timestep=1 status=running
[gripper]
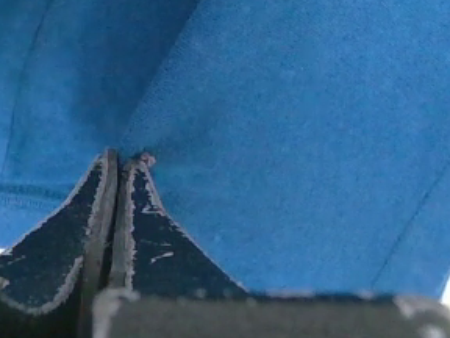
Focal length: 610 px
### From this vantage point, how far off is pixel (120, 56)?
Around 0.175 m.

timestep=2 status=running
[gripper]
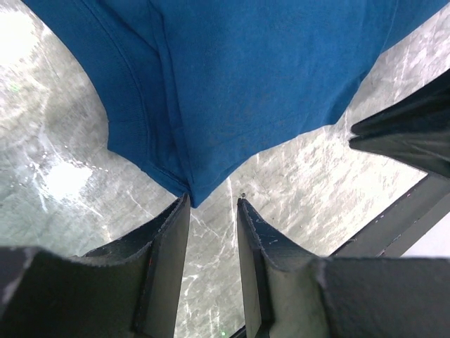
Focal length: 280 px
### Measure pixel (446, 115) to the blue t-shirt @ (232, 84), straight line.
Approximately 0.132 m.

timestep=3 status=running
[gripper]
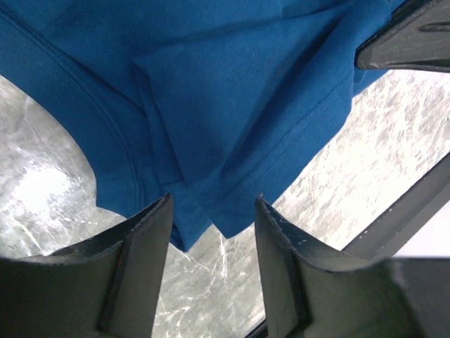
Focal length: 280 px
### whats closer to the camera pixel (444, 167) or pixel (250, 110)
That's pixel (250, 110).

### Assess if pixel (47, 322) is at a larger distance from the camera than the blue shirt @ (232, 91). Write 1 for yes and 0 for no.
0

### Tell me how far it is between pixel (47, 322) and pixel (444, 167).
Just about 0.539 m.

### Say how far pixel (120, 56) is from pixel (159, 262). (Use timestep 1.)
Approximately 0.102 m.

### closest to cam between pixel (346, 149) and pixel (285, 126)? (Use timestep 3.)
Pixel (285, 126) is closest.

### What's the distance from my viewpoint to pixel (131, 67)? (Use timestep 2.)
It's 0.164 m away.

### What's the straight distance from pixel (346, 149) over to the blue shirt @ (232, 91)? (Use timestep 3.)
It's about 0.173 m.

